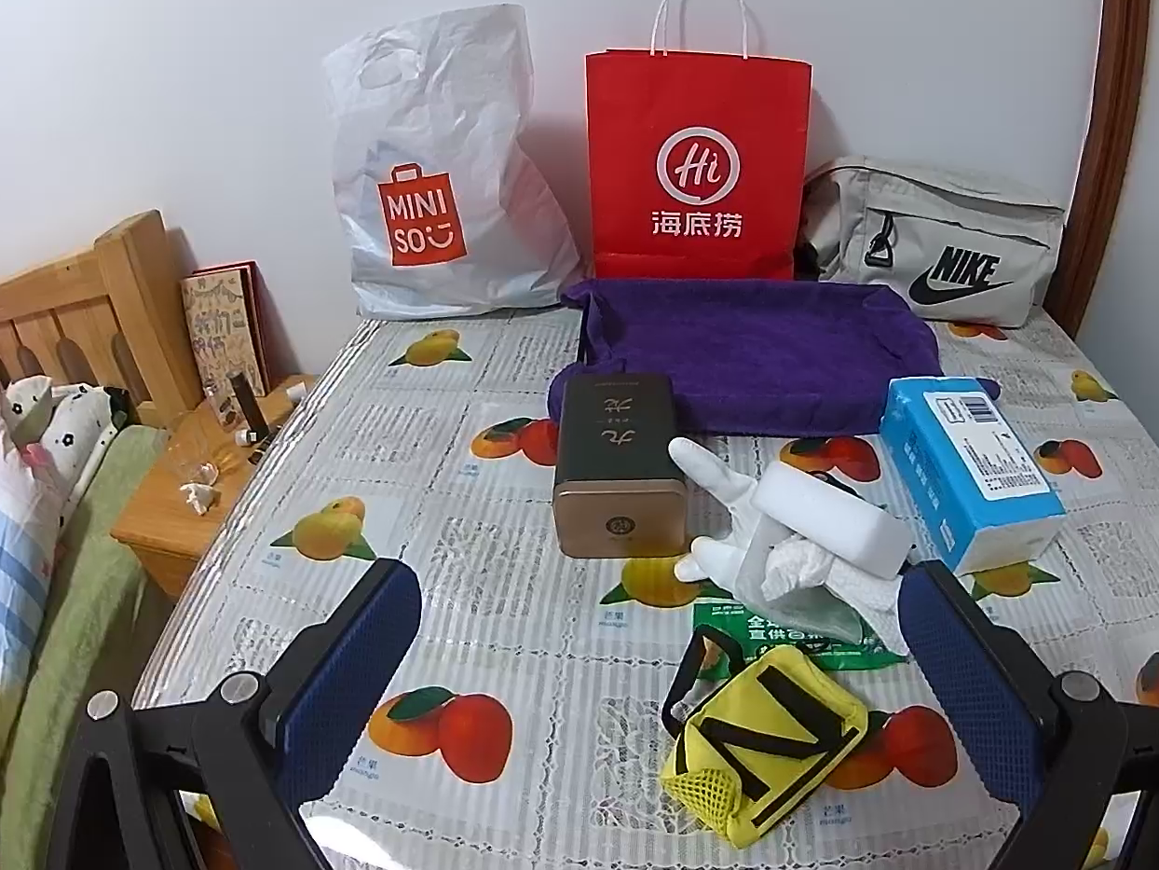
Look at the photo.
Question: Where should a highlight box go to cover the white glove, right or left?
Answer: right

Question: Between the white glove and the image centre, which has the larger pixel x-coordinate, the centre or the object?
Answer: the object

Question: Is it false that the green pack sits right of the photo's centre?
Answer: no

